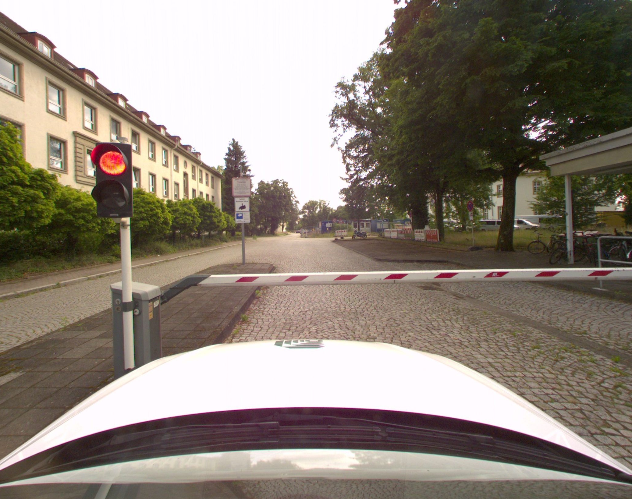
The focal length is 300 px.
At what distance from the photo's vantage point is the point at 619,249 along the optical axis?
8.91m

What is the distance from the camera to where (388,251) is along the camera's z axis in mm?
20446

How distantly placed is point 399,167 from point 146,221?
51.8ft

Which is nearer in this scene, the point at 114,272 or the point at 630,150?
the point at 630,150

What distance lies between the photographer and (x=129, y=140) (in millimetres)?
2431

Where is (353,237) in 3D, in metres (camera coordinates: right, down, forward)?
(5.32, -1.83, 43.21)

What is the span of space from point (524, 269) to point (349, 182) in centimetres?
3392

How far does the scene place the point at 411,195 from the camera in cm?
2780

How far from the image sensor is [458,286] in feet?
28.5

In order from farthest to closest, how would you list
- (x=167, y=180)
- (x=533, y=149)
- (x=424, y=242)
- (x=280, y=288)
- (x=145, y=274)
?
(x=167, y=180) → (x=424, y=242) → (x=533, y=149) → (x=145, y=274) → (x=280, y=288)

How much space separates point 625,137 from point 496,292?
18.4 feet

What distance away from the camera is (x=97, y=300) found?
697 centimetres

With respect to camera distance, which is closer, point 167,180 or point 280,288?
point 280,288

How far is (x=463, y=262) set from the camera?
12.4 meters

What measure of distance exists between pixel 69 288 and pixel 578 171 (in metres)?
17.0

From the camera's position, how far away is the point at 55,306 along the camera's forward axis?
6.41 m

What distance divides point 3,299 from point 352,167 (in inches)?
1508

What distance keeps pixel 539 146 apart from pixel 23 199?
2026 centimetres

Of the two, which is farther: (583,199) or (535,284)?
(583,199)

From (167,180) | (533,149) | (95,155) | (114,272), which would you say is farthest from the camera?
(167,180)

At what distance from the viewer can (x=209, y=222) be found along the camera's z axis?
96.8 feet

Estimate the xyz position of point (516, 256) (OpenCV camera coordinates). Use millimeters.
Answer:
(8563, 257, 13438)

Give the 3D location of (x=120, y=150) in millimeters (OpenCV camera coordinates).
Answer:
(-1593, -793, 2241)
